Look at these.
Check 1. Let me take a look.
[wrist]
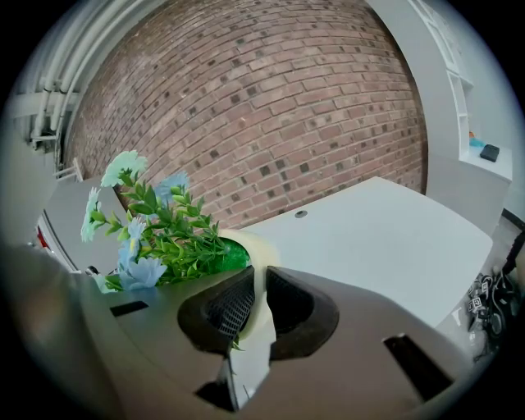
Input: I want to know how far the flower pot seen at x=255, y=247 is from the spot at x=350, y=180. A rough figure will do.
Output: 0.68 metres
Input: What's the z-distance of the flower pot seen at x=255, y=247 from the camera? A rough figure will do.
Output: 0.12 metres
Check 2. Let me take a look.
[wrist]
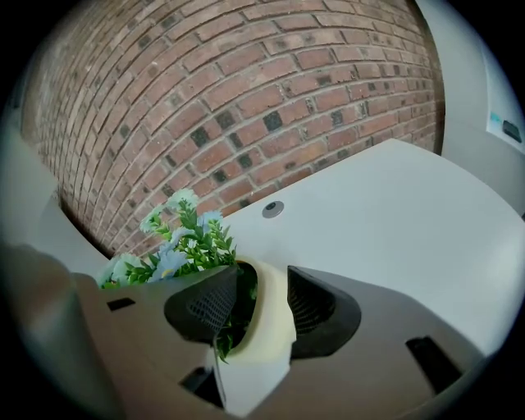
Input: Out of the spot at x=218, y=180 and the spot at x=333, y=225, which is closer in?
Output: the spot at x=333, y=225
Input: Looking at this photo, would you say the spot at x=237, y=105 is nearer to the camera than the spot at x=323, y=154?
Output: yep
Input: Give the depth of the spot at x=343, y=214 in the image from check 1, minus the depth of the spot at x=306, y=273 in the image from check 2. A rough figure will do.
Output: 0.36 metres
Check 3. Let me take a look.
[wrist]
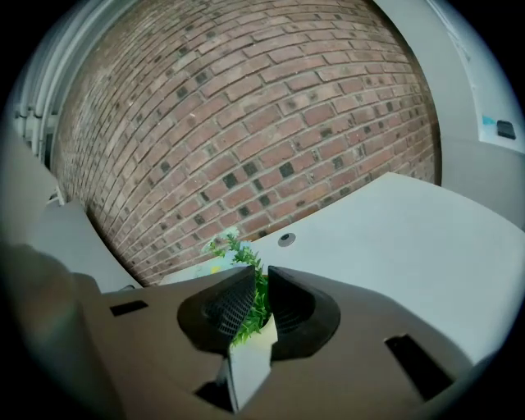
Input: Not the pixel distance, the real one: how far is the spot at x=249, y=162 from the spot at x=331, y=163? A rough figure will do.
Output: 0.27 metres
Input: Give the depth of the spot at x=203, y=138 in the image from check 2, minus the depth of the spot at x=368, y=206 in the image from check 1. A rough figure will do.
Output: -0.12 metres
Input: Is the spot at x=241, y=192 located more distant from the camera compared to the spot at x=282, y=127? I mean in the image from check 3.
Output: yep
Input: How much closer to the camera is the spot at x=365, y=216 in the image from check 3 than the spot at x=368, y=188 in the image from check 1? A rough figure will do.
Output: 0.20 metres
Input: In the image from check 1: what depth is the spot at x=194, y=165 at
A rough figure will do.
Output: 0.56 metres
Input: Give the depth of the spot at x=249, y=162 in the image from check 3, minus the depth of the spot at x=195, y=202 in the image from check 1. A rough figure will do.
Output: -0.26 metres
